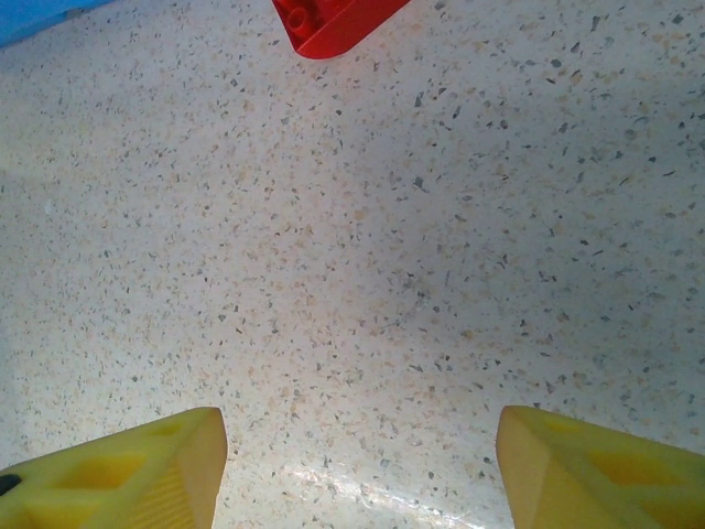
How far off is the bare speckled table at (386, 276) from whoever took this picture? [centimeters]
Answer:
About 16.5 cm from the camera.
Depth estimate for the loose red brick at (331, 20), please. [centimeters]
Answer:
It's roughly 16.1 cm from the lens.
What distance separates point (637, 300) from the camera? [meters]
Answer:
I'd estimate 0.127 m.
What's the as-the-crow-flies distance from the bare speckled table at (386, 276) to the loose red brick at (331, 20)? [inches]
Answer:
Approximately 3.9 in.
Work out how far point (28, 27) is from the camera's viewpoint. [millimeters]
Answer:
I'd say 275 mm.
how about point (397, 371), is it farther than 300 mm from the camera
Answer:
no
